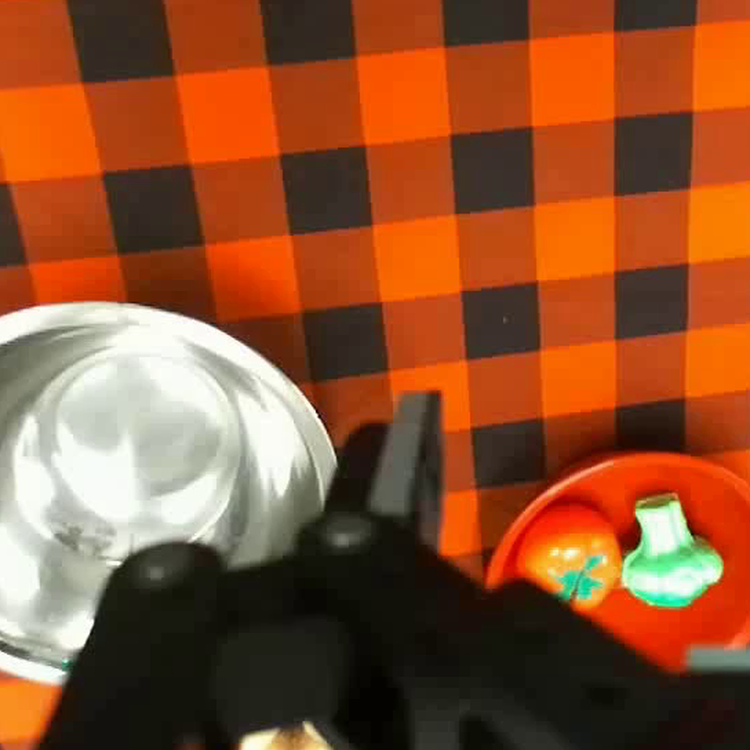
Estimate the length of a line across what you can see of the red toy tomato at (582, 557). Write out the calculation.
Physical size ~ 5.8 cm
Edge pixels: (531, 525), (617, 580)
Size in the image = sqrt((617 - 531)**2 + (580 - 525)**2) = 102 px
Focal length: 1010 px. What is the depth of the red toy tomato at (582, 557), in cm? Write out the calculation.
Depth = focal length * physical size / size in the image = 1010 * 5.8 / 102 = 57.4 cm
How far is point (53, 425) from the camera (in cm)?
49.0
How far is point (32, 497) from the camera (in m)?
0.490
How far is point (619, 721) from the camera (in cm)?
8.2
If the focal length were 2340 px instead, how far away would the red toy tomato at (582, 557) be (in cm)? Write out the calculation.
Depth = focal length * physical size / size in the image = 2340 * 5.8 / 102 = 133.1 cm
